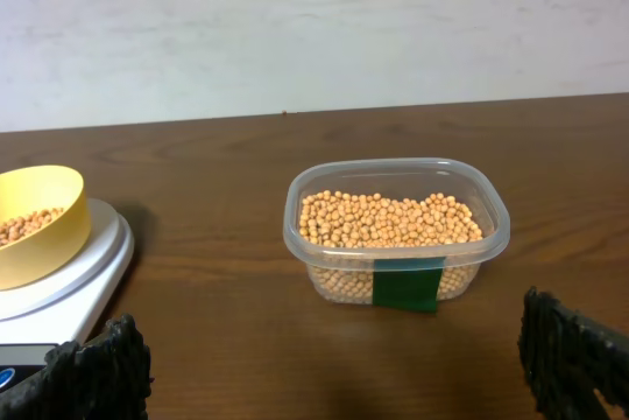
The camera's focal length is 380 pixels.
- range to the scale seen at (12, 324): 27.6 cm
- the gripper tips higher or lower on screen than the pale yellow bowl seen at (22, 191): lower
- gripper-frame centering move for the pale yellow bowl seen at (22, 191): 26.9 cm to the left; 5.5 cm down
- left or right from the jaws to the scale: left
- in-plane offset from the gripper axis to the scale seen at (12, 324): 22.8 cm to the left; 12.1 cm down
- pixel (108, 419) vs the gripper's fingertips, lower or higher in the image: lower
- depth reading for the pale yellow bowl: 33.6 cm
